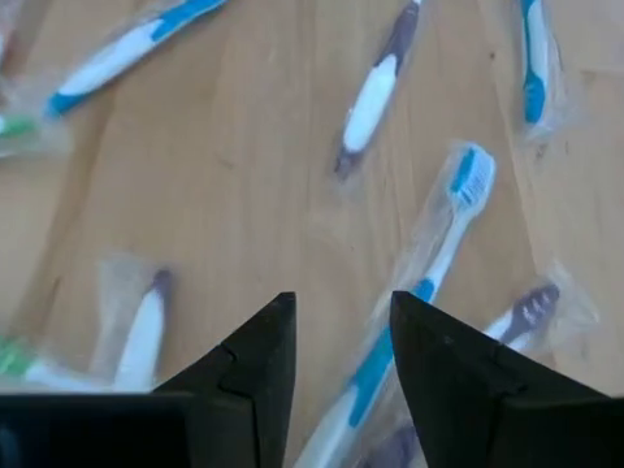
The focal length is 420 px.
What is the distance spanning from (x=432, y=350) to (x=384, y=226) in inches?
3.93

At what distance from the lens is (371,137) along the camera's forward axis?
0.195 metres

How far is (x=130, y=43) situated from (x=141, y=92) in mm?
26

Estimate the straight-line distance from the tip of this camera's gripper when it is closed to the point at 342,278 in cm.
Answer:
5.5

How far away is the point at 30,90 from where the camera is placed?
19.0cm

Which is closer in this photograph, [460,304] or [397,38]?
[460,304]

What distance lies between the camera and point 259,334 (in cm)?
7.8

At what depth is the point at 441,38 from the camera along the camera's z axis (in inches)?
8.97

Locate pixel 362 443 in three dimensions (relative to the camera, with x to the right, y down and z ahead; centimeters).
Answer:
(1.6, 6.9, 13.9)

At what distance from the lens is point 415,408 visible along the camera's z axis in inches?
3.50

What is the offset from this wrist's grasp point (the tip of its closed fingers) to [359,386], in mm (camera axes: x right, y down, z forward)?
(8, 33, 34)

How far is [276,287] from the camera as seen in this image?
0.527ft

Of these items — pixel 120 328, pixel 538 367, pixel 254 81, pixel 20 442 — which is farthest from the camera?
pixel 254 81

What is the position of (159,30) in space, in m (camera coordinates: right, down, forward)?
(-0.075, -0.100, 0.204)

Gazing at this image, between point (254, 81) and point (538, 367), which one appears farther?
point (254, 81)

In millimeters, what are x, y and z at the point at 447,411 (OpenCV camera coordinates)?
(24, 31, 74)

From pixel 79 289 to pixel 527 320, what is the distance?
16.6 cm

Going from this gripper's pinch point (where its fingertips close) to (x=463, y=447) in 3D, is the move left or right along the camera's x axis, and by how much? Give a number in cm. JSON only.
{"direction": "right", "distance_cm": 1.7}

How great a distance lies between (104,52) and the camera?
0.196m

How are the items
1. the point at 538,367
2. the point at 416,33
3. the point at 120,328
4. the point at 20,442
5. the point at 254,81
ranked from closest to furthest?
the point at 20,442
the point at 538,367
the point at 120,328
the point at 254,81
the point at 416,33

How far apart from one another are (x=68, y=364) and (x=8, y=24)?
0.592ft

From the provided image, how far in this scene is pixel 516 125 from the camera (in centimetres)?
20.6

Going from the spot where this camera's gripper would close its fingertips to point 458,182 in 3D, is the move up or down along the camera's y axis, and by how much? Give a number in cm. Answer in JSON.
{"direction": "up", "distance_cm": 4.0}

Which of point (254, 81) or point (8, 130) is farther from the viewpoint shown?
point (254, 81)

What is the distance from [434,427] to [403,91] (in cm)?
17.0

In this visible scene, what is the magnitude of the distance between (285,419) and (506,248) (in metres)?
0.130

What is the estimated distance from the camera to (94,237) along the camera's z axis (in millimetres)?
163
